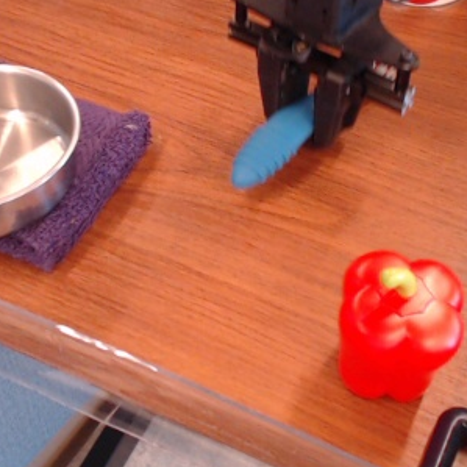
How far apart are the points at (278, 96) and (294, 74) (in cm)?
1.5
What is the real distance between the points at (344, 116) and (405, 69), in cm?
4.4
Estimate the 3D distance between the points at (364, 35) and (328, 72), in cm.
2.5
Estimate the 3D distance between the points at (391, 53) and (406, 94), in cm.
2.1
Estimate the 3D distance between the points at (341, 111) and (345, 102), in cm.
0.6
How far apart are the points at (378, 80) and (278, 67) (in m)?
0.050
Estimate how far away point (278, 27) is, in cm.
46.3
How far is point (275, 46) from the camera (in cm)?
45.9
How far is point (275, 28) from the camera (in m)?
0.463
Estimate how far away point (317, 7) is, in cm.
42.9
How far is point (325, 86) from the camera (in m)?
0.451
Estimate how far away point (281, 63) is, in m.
0.462
